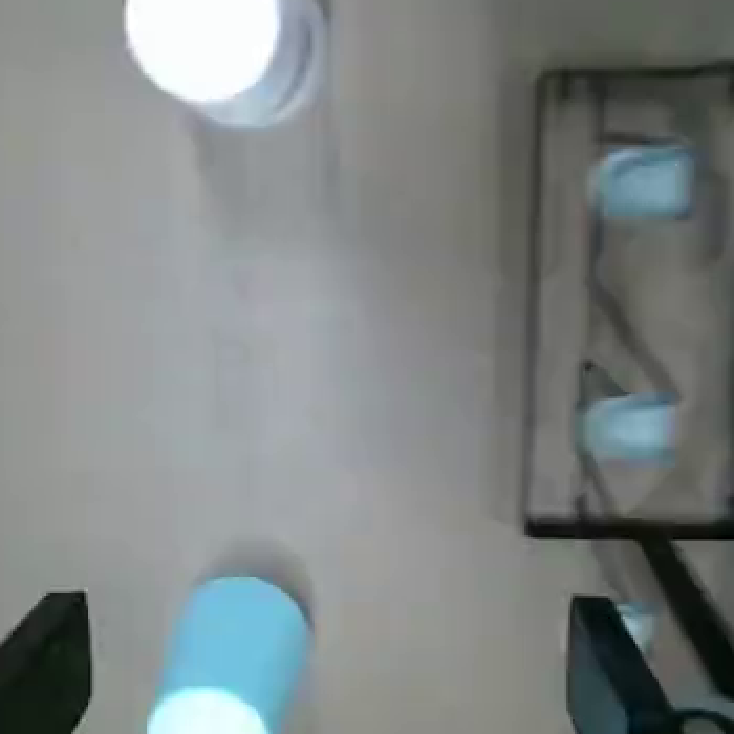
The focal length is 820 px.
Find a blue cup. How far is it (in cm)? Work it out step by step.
Position in the image: (221, 682)
Endpoints: (163, 662), (291, 704)
Size in the image = √((291 − 163)² + (704 − 662)²) = 135 px
Actual size ≈ 6.5 cm
Distance from the camera = focal length × actual size / size in the image = 820 × 6.5 / 135 = 39.5 cm
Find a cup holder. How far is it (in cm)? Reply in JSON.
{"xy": [728, 313], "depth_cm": 39.4}
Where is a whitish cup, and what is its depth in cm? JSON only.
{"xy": [217, 24], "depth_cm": 29.3}
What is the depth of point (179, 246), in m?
0.395
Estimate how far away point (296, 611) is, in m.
0.434
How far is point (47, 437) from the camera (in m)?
0.421
